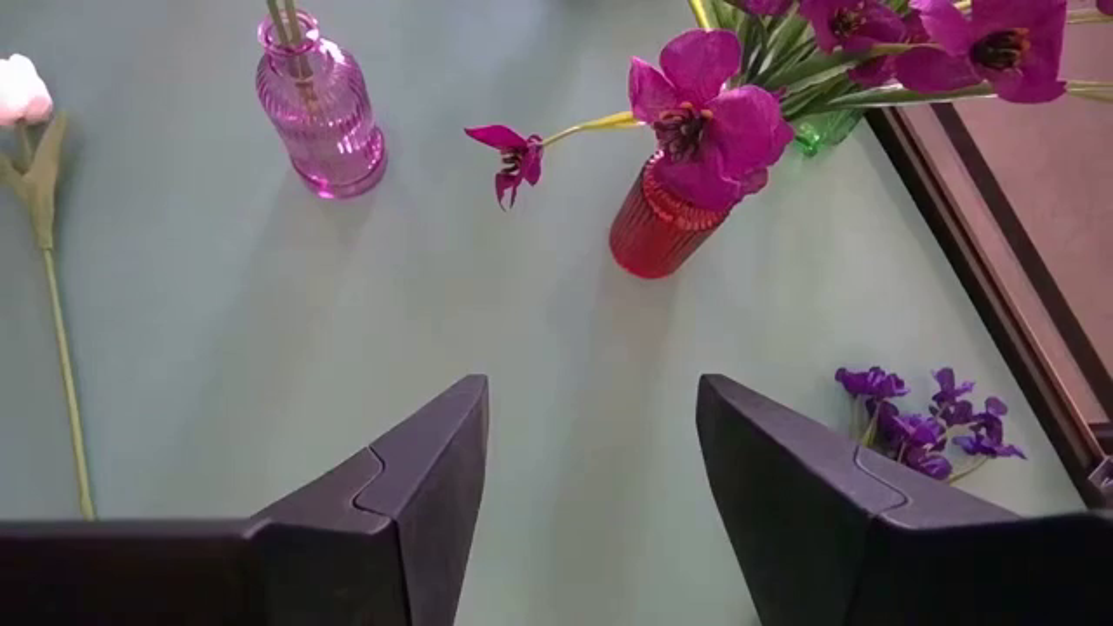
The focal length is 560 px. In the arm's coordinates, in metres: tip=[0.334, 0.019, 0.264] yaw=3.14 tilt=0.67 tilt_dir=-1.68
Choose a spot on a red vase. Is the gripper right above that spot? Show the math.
Red vase: pixel (663, 226)
Going straight down, the gripper lands at: (537, 462)
Error right in the image ≈ 0.072 m
Error up in the image ≈ 0.135 m
Image right, in the arm's axes = (cos(yaw), sin(yaw)) = (cos(3.14), sin(3.14)) = (-1.000, 0.002)
Image up, in the arm's axes = (-sin(yaw), cos(yaw)) = (-0.002, -1.000)
Move = error right × image right + error up × image up = 0.072 × (-1.000, 0.002) + 0.135 × (-0.002, -1.000) = (-0.072, -0.135) m
Goal = tip + move = (0.334, 0.019) + (-0.072, -0.135) = (0.262, -0.116) m
Distance to move = √((-0.072)² + (-0.135)²) = 0.153 m
Lined up (within 0.02 m)? 0.153 ≥ 0.02, so no
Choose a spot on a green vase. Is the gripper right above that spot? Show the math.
Green vase: pixel (825, 129)
Going straight down, the gripper lands at: (537, 462)
Error right in the image ≈ 0.226 m
Error up in the image ≈ 0.256 m
Image right, in the arm's axes = (cos(yaw), sin(yaw)) = (cos(3.14), sin(3.14)) = (-1.000, 0.002)
Image up, in the arm's axes = (-sin(yaw), cos(yaw)) = (-0.002, -1.000)
Move = error right × image right + error up × image up = 0.226 × (-1.000, 0.002) + 0.256 × (-0.002, -1.000) = (-0.227, -0.256) m
Goal = tip + move = (0.334, 0.019) + (-0.227, -0.256) = (0.107, -0.237) m
Distance to move = √((-0.227)² + (-0.256)²) = 0.342 m
Lined up (within 0.02 m)? 0.342 ≥ 0.02, so no
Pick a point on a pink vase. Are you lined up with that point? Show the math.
Pink vase: pixel (310, 87)
Going straight down, the gripper lands at: (537, 462)
Error right in the image ≈ -0.134 m
Error up in the image ≈ 0.196 m
Image right, in the arm's axes = (cos(yaw), sin(yaw)) = (cos(3.14), sin(3.14)) = (-1.000, 0.002)
Image up, in the arm's axes = (-sin(yaw), cos(yaw)) = (-0.002, -1.000)
Move = error right × image right + error up × image up = -0.134 × (-1.000, 0.002) + 0.196 × (-0.002, -1.000) = (0.134, -0.196) m
Goal = tip + move = (0.334, 0.019) + (0.134, -0.196) = (0.468, -0.177) m
Distance to move = √(0.134² + (-0.196)²) = 0.237 m
Lined up (within 0.02 m)? 0.237 ≥ 0.02, so no
